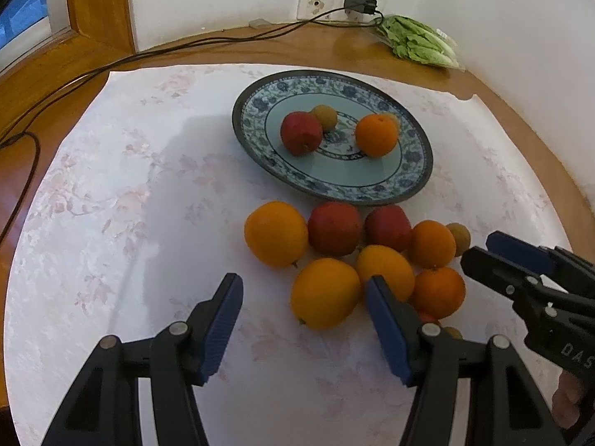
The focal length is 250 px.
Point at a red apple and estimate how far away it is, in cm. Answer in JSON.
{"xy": [300, 129], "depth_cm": 17.1}
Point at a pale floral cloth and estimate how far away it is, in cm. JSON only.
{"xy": [144, 200], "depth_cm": 15.1}
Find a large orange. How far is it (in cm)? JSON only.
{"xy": [431, 249], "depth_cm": 14.2}
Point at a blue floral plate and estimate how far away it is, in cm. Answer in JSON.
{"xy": [339, 172], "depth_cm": 18.7}
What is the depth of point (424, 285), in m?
0.126
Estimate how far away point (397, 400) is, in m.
0.110
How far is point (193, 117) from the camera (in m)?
0.204
